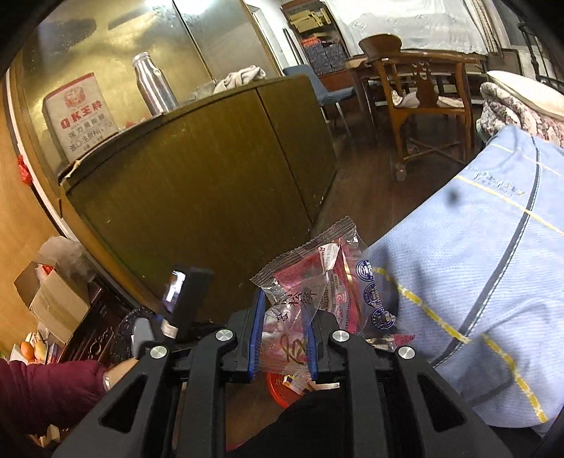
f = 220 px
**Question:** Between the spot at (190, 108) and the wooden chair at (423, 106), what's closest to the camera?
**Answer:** Should be the spot at (190, 108).

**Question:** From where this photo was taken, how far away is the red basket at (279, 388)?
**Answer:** Approximately 15.6 inches.

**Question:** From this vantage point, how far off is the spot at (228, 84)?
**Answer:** The spot at (228, 84) sits about 22.6 inches away.

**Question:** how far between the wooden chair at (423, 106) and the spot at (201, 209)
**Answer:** Around 40.3 inches.

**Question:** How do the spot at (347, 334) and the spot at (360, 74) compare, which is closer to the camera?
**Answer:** The spot at (347, 334), by the look of it.

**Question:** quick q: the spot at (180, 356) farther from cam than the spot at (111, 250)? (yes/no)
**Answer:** No.

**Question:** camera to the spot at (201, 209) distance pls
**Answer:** That's 16.9 inches.

